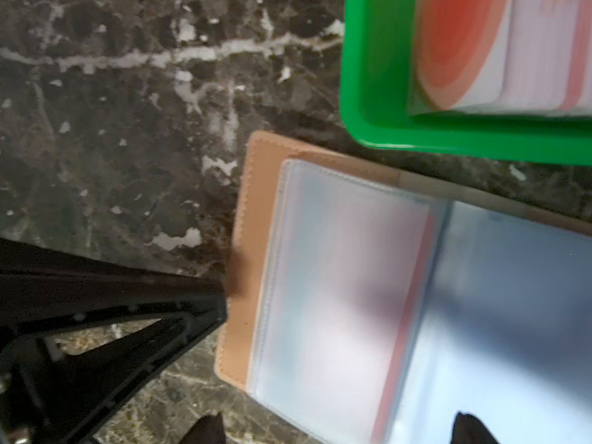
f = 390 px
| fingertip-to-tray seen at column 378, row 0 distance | 11 cm |
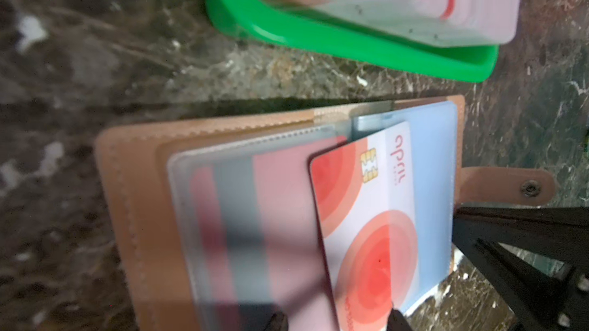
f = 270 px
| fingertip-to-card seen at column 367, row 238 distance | 3 cm |
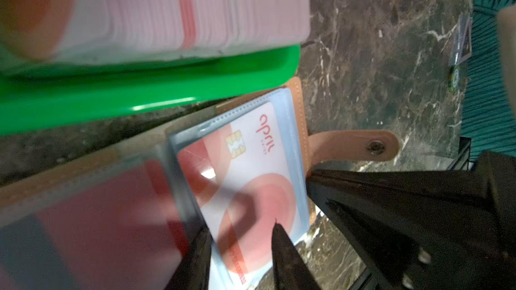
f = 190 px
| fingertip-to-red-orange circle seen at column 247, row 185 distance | 2 cm |
